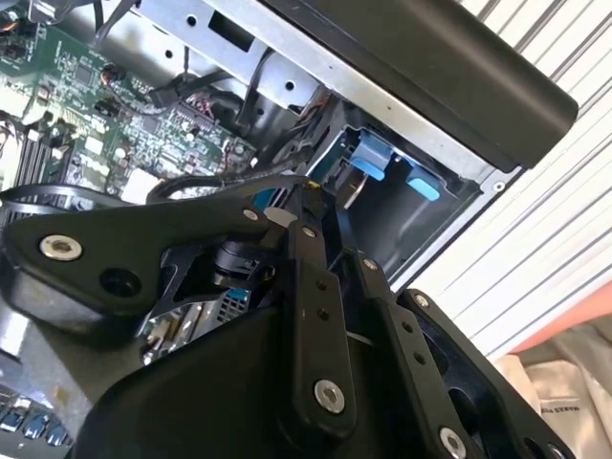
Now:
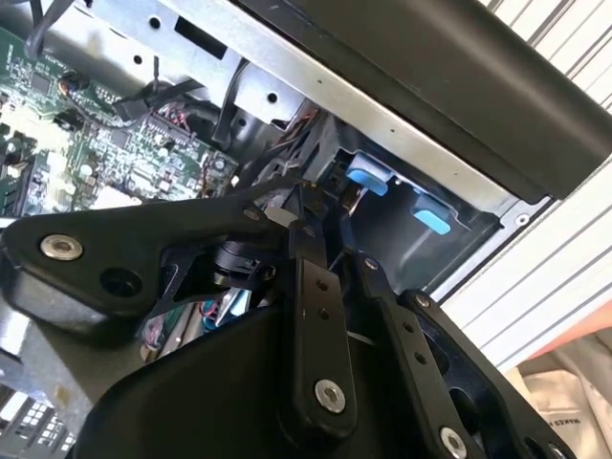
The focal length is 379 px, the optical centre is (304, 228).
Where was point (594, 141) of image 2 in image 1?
[556, 119]
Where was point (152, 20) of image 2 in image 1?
[189, 19]
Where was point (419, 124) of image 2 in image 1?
[411, 103]
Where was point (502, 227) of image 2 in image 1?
[482, 192]
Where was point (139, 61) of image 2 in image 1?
[170, 55]
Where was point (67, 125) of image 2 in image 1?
[105, 112]
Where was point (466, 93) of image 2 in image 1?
[448, 78]
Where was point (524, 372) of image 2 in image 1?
[525, 362]
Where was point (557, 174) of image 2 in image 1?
[526, 147]
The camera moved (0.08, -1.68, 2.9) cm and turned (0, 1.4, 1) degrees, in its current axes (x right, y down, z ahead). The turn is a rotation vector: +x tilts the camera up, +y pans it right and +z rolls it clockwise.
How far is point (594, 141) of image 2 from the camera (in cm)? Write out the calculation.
In image 1: (556, 119)
Lens distortion: small
Corrected for the turn = (556, 119) rotated by (0, -1.4, -1) degrees = (541, 116)
Shift in x = 541 - 594 = -53 px
Pixels from centre = 541 - 304 = 237 px
Depth = (focal length * move right - pixels from centre * move ahead) / shift = (379 * 0.08 - 237 * 2.9) / (-53) = (30.32 - 687.3) / (-53) = -656.98 / (-53) = 12.4 cm
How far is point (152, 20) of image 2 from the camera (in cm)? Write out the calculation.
In image 1: (189, 19)
Lens distortion: small
Corrected for the turn = (189, 19) rotated by (0, -1.4, -1) degrees = (175, 19)
Shift in x = 175 - 152 = 23 px
Pixels from centre = 175 - 304 = -129 px
Depth = (focal length * move right - pixels from centre * move ahead) / shift = (379 * 0.08 - (-129) * 2.9) / 23 = (30.32 - (-374.1)) / 23 = 404.42 / 23 = 17.6 cm
